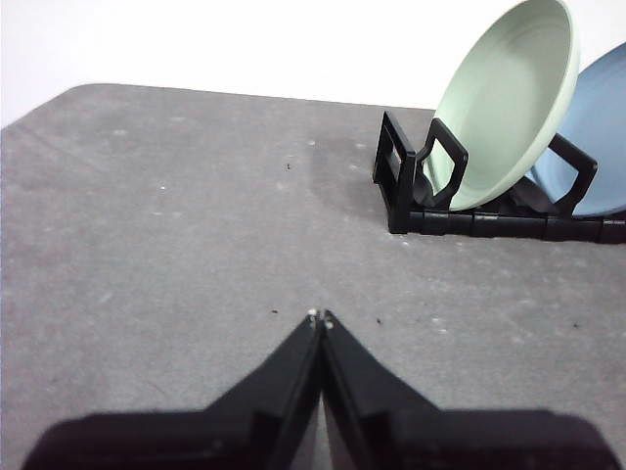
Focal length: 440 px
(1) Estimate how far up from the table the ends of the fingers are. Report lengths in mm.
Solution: 117 mm.
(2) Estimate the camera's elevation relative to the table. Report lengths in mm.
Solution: 210 mm.
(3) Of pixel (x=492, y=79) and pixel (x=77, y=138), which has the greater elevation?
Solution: Pixel (x=492, y=79).
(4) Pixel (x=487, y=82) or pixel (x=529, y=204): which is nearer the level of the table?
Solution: Pixel (x=529, y=204).
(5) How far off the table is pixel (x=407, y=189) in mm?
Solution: 42 mm.
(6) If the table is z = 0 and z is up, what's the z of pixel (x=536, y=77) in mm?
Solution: 134 mm.
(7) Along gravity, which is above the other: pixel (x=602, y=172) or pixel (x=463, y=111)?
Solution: Pixel (x=463, y=111).
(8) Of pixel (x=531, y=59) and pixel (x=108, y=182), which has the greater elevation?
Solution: Pixel (x=531, y=59).
